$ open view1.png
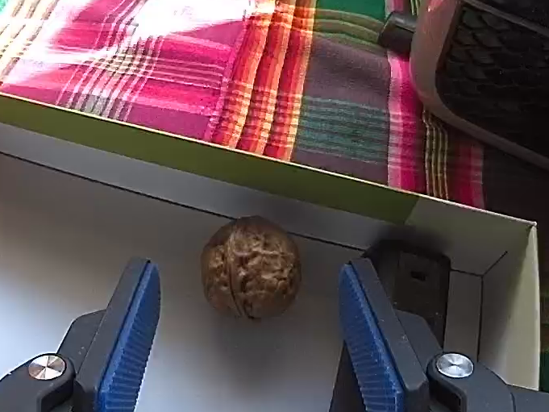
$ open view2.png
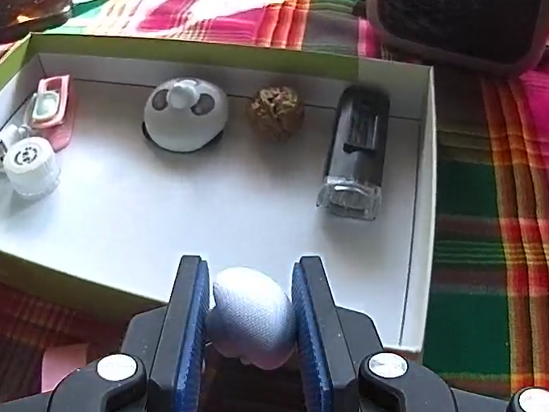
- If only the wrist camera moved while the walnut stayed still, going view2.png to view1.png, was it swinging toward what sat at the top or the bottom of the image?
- the top
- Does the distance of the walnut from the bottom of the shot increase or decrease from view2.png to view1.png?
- decrease
